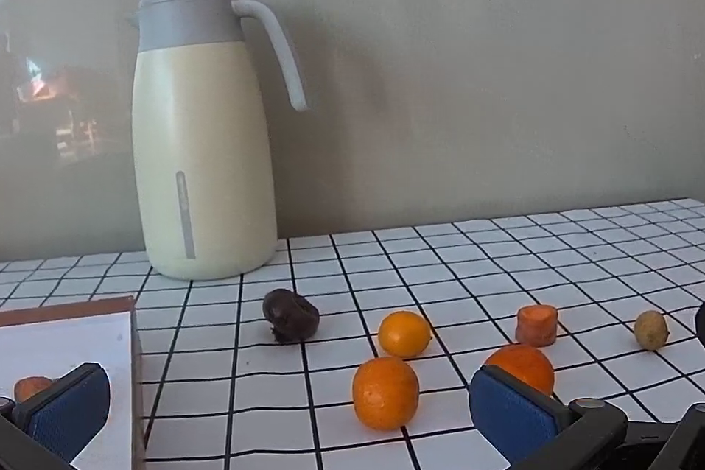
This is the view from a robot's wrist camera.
- Suppose the image is a map with north at the top. Is the small orange fruit seen at (384, 384) north of the cream thermos jug?
(A) no
(B) yes
- (A)
- A guess about which side of the small orange fruit seen at (384, 384) the cream thermos jug is on turned out correct. Which side was guessed, right or left?
(A) left
(B) right
- (A)
- Stretching a string straight from the camera to each, which of the small orange fruit seen at (384, 384) or the cream thermos jug needs less string?
(A) the cream thermos jug
(B) the small orange fruit
- (B)
- Should a person facing the camera turn left to look at the cream thermos jug?
(A) no
(B) yes
- (A)
- With scissors working up from the picture's bottom, which of the cream thermos jug or the small orange fruit seen at (384, 384) do they reach first?
(A) the cream thermos jug
(B) the small orange fruit
- (B)
